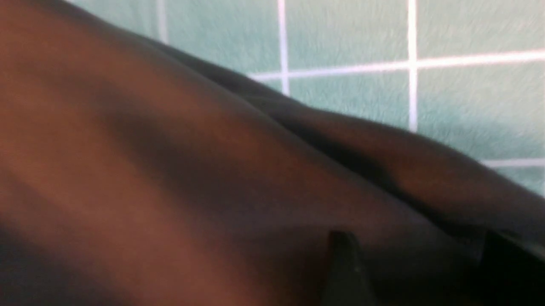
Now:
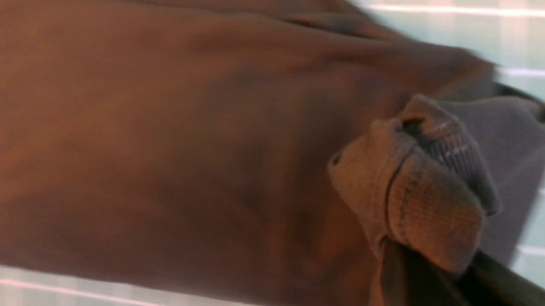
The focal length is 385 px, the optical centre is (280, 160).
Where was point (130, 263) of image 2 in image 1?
out of view
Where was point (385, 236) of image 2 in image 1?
on the gripper
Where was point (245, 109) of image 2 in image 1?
out of view
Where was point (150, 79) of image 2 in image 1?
out of view
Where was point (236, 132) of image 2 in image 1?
out of view
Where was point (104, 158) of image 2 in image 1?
out of view
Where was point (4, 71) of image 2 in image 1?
out of view
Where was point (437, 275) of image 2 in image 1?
on the gripper
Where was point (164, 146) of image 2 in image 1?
out of view
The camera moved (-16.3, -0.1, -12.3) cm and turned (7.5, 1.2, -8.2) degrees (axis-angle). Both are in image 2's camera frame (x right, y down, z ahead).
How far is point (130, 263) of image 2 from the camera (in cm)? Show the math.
In image 1: out of view, so can't triangulate
Depth by eye ≈ 30.4 cm
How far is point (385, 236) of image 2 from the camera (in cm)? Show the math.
In image 1: it moves with the camera, so can't triangulate
Depth by eye ≈ 10.0 cm
